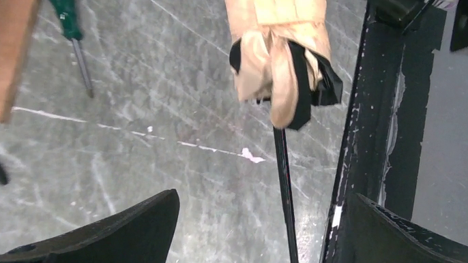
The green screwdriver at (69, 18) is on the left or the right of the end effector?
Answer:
left
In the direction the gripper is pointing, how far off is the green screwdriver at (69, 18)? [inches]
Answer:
10.7 inches
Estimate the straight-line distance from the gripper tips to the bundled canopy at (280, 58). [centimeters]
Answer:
8.9 centimeters
